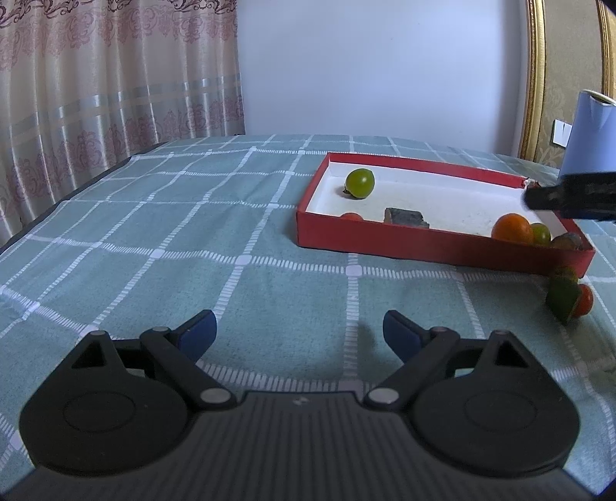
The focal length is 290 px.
### Can you estimate how wide the green fruit located at (x=360, y=181) actually is, in centimeters?
Maybe 3.2 centimetres.

### Looking at this photo, what's the depth of the green fruit located at (x=360, y=181), in centimeters?
30.5 centimetres.

### Guess how far the red-rimmed white tray located at (x=461, y=200) is from the lens. Measure in centimeters.
Maybe 31.8 centimetres.

### Distance between the red-rimmed white tray located at (x=461, y=200) and the green fruit located at (x=360, y=181) please
Measure in centimeters.
I'd say 13.7 centimetres.

